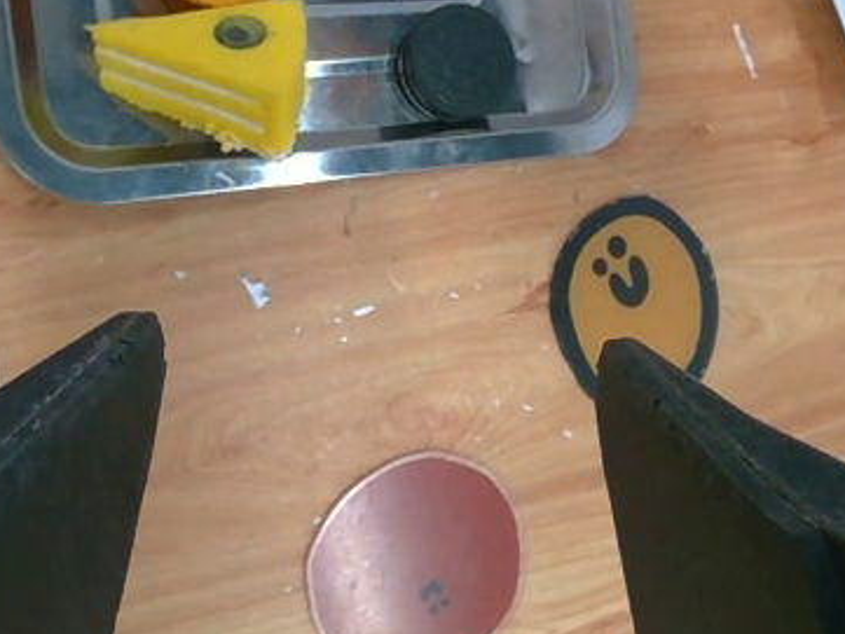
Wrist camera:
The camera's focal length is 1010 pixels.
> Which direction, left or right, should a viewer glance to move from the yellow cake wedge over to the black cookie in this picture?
Right.
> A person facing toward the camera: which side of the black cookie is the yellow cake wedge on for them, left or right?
Right.
